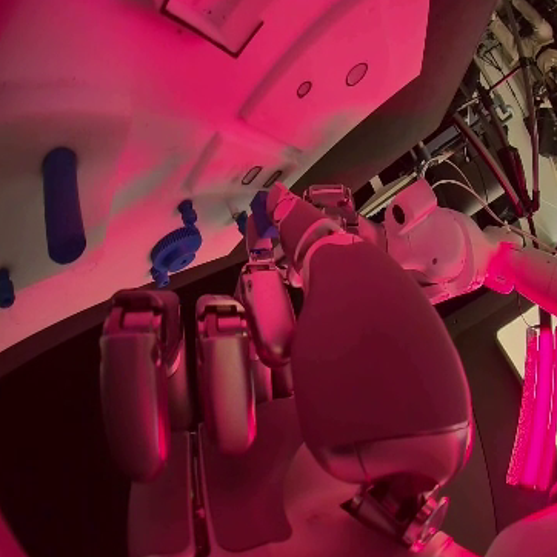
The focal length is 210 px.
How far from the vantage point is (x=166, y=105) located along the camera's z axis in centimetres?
8.9

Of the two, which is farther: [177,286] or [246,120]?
[177,286]

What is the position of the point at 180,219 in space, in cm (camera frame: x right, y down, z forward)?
(-9.9, -4.7, 19.5)

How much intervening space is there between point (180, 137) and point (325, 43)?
101mm

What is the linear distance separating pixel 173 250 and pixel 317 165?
21.3 centimetres

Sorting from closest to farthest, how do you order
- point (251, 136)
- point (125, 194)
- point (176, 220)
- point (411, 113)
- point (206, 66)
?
point (206, 66) → point (125, 194) → point (251, 136) → point (176, 220) → point (411, 113)

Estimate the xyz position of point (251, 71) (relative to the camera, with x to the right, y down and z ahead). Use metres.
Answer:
(-0.019, -0.098, 0.100)

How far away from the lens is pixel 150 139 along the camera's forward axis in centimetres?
10.0

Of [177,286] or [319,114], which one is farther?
[177,286]

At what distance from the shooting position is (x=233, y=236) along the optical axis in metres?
0.33

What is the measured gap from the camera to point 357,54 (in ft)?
0.35

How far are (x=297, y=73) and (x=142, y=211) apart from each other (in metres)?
0.14

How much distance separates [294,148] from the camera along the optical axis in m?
0.20

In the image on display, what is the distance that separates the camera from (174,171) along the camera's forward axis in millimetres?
136

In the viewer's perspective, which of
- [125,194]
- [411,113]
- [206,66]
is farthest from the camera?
[411,113]

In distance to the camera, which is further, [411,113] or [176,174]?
[411,113]

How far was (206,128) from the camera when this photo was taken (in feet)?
0.40

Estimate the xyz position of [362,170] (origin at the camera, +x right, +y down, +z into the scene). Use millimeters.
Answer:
(193, -205, 433)

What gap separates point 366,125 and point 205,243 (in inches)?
10.46

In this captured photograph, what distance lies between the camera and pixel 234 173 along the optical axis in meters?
0.17

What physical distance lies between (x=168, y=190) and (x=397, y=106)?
12.12 inches

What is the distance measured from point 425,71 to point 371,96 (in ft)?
0.35

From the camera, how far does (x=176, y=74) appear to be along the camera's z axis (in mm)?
77
